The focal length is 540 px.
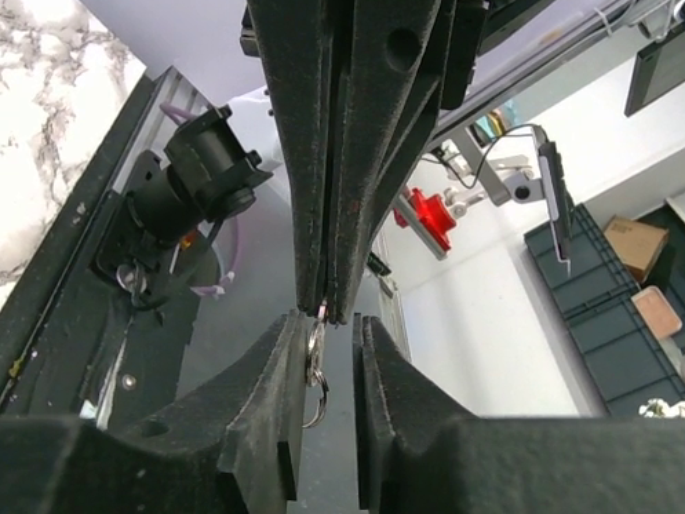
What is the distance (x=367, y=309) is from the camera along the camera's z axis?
90.6 centimetres

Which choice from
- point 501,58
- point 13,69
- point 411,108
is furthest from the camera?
point 501,58

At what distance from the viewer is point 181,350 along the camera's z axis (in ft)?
1.632

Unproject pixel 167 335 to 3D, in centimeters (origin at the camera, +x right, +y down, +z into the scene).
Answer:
(-15.9, 7.1, 49.3)

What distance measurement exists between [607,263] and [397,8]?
264.4cm

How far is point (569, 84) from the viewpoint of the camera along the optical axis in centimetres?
330.2

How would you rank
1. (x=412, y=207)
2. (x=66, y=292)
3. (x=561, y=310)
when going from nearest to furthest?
(x=66, y=292) → (x=412, y=207) → (x=561, y=310)

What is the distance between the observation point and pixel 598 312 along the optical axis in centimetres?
234.5

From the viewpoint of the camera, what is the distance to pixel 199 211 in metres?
0.505

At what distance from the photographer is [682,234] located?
9.052 ft

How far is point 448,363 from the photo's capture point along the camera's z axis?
269.3 cm

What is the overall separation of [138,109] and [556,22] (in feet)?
1.844

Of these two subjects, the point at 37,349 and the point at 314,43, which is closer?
the point at 314,43

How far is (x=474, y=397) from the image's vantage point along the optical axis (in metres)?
2.501

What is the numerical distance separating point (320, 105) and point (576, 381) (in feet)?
7.979

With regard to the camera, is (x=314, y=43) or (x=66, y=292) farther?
(x=66, y=292)

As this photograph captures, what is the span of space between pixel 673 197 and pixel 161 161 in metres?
3.020

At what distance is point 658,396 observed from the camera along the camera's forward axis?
6.627ft

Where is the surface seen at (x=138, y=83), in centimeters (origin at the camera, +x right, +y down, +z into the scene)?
(-25.4, -21.6, 67.6)

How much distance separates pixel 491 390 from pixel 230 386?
2556 mm

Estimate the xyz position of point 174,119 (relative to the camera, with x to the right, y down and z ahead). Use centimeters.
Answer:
(-21.6, -17.7, 69.8)

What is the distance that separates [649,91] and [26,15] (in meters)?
0.784

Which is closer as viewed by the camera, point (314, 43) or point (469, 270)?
point (314, 43)
